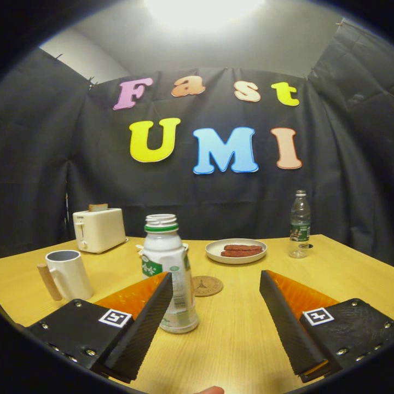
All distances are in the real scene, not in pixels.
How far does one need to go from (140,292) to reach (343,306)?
12.7 cm

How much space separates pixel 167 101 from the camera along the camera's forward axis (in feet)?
3.13

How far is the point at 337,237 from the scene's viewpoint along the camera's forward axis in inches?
28.83

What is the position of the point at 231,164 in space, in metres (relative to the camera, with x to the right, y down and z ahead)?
(0.176, -0.194, 0.899)

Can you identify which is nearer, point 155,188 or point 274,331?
point 274,331

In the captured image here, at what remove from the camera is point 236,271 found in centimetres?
41.7

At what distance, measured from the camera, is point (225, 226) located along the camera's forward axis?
0.90m

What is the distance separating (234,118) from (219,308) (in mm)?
993

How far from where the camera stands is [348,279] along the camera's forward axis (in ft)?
0.82

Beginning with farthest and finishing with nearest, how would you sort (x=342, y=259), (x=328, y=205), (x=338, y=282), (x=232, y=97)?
(x=232, y=97), (x=328, y=205), (x=342, y=259), (x=338, y=282)

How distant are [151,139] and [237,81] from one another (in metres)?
0.71

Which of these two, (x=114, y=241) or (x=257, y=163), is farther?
(x=257, y=163)

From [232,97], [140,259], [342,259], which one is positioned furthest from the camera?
[232,97]

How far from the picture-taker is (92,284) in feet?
1.01

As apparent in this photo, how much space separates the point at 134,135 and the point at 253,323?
110.5 centimetres

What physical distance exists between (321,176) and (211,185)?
0.61 metres

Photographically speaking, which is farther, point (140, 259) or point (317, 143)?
point (317, 143)

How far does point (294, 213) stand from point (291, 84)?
3.645 feet

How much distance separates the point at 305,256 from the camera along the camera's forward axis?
1.428ft

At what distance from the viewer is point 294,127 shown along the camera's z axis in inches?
34.12

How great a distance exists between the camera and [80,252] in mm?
558

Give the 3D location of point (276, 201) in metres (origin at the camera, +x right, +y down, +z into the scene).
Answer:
(0.404, 0.025, 0.850)

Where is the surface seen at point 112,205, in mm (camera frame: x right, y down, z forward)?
(-506, 49, 988)
